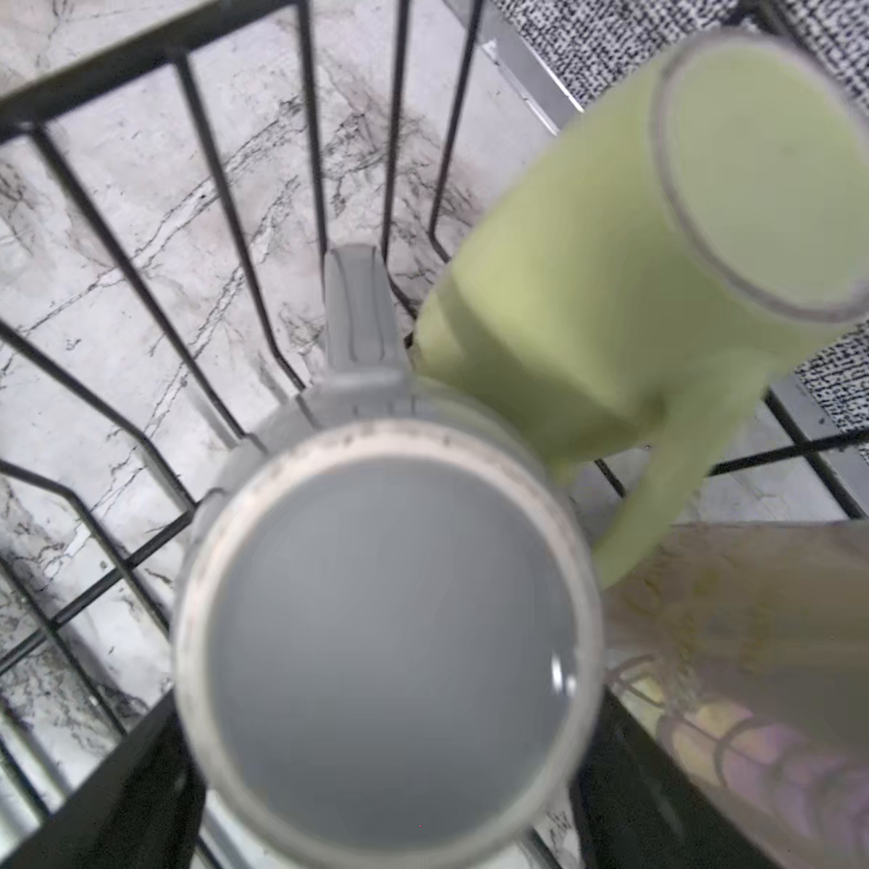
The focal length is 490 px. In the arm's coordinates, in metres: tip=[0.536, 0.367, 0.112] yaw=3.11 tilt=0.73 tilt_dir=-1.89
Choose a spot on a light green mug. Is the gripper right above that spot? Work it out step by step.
Light green mug: at (614, 300)
Going straight down, the gripper lands at: (329, 622)
Error right in the image ≈ 0.035 m
Error up in the image ≈ 0.069 m
Image right, in the arm's axes = (cos(yaw), sin(yaw)) = (cos(3.11), sin(3.11)) = (-1.000, 0.032)
Image up, in the arm's axes = (-sin(yaw), cos(yaw)) = (-0.032, -1.000)
Move = error right × image right + error up × image up = 0.035 × (-1.000, 0.032) + 0.069 × (-0.032, -1.000) = (-0.037, -0.068) m
Target = tip + move = (0.536, 0.367) + (-0.037, -0.068) = (0.499, 0.299) m
Length of the move = √((-0.037)² + (-0.068)²) = 0.077 m
Lined up (within 0.02 m)? 0.077 ≥ 0.02, so no
